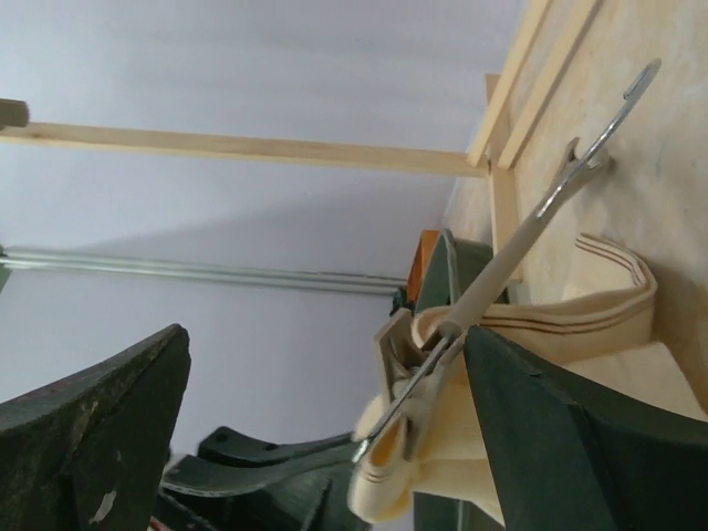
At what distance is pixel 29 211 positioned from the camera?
913 millimetres

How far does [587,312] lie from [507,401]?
0.471ft

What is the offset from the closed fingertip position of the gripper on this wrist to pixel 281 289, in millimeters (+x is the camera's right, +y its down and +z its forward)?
(-153, 31, 903)

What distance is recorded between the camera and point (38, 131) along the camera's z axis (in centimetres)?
51.1

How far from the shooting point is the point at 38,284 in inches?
40.07

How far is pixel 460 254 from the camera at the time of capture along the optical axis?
0.51 metres

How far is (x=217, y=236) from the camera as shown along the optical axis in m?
0.95

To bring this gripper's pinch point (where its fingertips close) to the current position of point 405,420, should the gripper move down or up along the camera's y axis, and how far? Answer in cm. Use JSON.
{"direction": "down", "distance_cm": 3.6}

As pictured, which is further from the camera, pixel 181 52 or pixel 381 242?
pixel 381 242

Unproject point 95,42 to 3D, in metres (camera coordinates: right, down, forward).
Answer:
(-0.339, -0.293, 0.617)

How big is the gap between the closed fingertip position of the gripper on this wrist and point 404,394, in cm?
4.3

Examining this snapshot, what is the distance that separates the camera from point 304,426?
906 millimetres

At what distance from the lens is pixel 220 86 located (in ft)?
2.19

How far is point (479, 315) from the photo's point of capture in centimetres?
19.8

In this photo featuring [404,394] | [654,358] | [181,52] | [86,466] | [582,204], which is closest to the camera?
[86,466]

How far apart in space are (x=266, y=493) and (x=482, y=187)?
0.51m

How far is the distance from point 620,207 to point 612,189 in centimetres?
1.6

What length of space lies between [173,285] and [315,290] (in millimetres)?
312

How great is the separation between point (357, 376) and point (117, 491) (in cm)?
88.6

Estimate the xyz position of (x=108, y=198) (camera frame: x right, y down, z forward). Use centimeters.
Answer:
(-45.3, -12.4, 87.2)

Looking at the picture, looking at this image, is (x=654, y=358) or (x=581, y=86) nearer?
(x=654, y=358)

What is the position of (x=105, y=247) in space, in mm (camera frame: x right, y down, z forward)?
(-528, -39, 1002)

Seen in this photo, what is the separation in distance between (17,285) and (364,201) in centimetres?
78.2

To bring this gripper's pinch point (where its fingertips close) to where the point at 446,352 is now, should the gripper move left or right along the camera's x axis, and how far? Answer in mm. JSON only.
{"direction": "right", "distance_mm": 42}

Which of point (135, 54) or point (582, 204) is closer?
point (582, 204)

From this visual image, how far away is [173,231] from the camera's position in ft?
3.11

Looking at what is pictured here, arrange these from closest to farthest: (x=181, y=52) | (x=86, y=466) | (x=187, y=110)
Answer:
(x=86, y=466), (x=181, y=52), (x=187, y=110)
